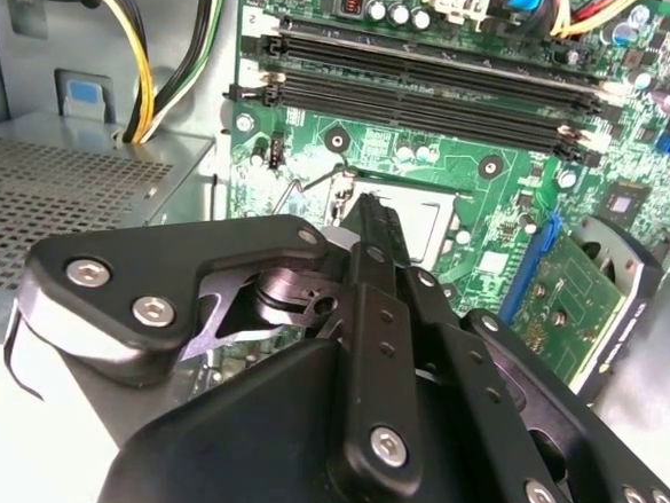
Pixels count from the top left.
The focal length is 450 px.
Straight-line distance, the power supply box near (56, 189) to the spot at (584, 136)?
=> I get 20.9cm.
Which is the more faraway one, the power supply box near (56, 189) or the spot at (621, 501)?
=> Farther: the power supply box near (56, 189)
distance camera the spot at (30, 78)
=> Roughly 21.2cm from the viewpoint.
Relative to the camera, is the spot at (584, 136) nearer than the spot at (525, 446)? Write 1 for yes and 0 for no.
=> 0
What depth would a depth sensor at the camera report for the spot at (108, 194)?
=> 15.9cm.
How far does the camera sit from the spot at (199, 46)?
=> 19.0cm or so.
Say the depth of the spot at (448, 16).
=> Around 16.9cm.
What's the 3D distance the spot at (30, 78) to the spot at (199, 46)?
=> Straight line: 8.9cm.
